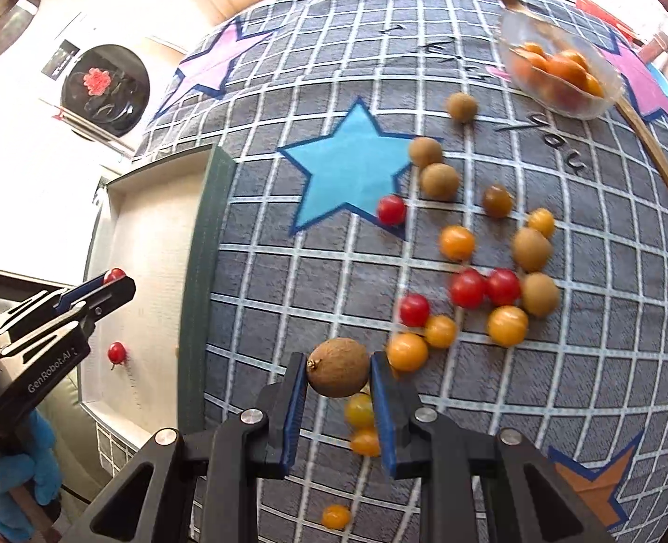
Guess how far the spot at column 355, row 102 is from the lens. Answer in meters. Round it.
Roughly 0.23 metres from the viewpoint.

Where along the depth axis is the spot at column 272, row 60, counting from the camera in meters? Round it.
Around 0.28 metres.

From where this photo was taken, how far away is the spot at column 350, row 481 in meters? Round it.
0.17 metres or so.

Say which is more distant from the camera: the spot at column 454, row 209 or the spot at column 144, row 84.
The spot at column 144, row 84 is further.

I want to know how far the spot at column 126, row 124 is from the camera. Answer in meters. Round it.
Around 0.91 metres.

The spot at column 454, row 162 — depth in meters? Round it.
I'd say 0.19 metres.

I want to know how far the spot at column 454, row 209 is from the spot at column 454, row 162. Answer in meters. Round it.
0.04 metres or so.

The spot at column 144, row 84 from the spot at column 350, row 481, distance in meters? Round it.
About 1.58 metres apart.

